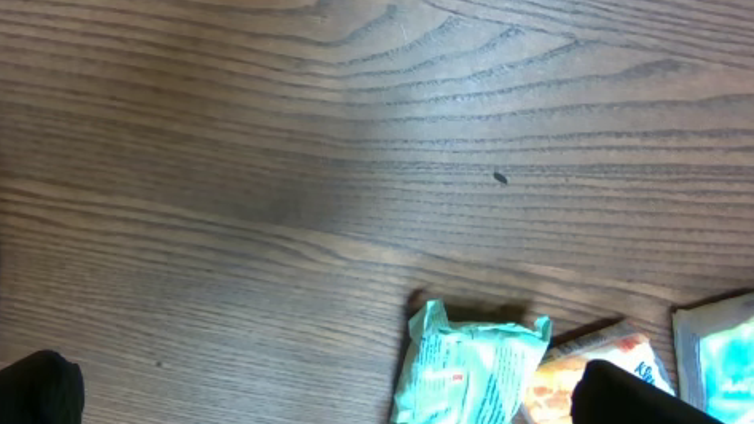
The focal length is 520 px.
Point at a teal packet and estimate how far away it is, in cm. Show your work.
Position in the image: (471, 364)
Opposite edges: (397, 389), (516, 409)
Size in pixels = sqrt((516 - 397)^2 + (409 - 389)^2) = 121 px
Real size ≈ 6.4 cm
Distance from the camera = focal length * real size / size in pixels = 520 * 6.4 / 121 = 27.5 cm
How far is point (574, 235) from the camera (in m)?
0.281
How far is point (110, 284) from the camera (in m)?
0.290
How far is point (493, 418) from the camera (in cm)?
27.9
